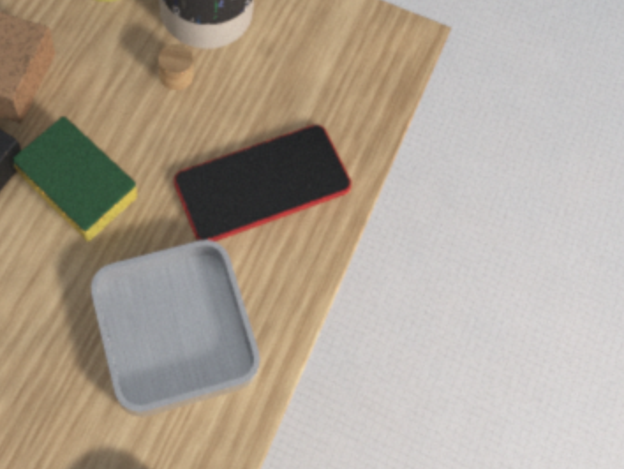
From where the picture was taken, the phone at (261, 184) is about seventy-eight centimetres away.
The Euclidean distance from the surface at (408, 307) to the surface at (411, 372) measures eleven centimetres.
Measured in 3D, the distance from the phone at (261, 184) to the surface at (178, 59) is thirteen centimetres.
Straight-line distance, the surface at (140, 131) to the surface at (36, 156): ten centimetres.
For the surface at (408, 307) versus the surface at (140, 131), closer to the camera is the surface at (140, 131).
